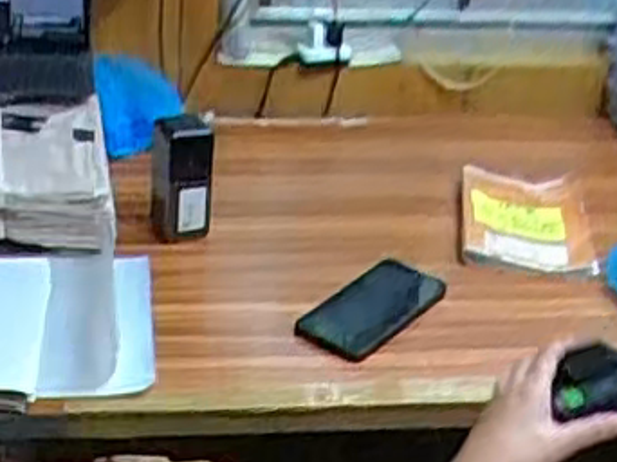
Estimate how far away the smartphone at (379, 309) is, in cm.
107.6
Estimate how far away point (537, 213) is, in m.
1.20
